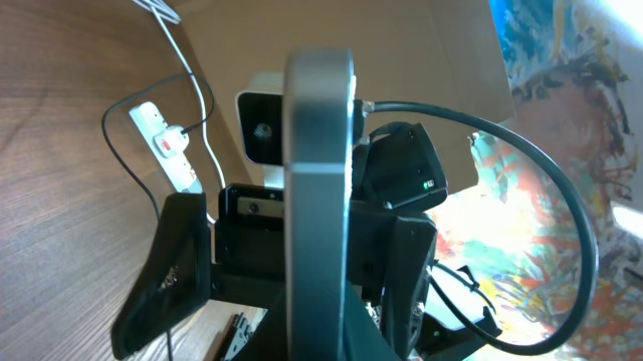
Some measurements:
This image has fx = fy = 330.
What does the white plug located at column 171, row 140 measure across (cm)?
5.2 cm.
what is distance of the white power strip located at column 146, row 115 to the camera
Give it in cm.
58.6 cm.
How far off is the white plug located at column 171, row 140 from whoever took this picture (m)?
0.592 m.
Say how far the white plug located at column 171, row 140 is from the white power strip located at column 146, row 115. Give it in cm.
6.3 cm.
